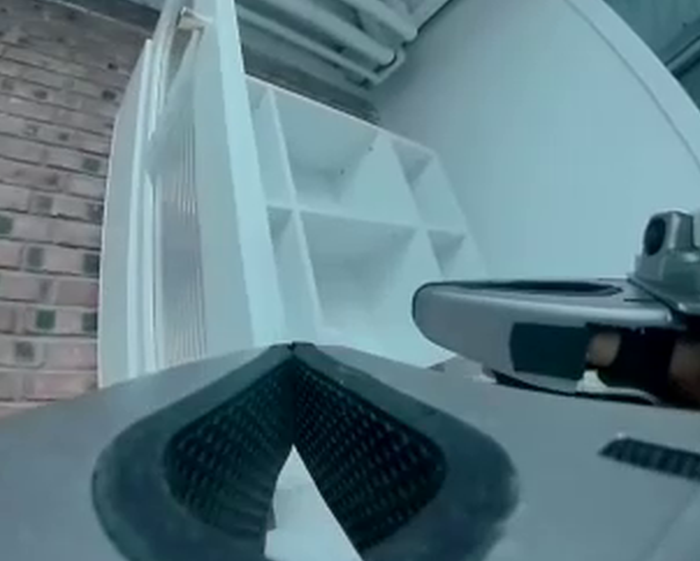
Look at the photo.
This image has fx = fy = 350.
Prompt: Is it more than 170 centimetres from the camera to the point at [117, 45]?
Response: No.

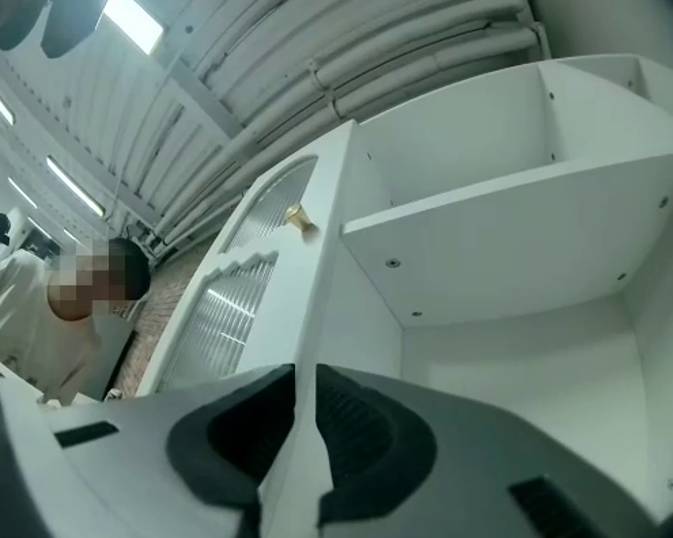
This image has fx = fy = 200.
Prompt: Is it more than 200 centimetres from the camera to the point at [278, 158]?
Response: No.

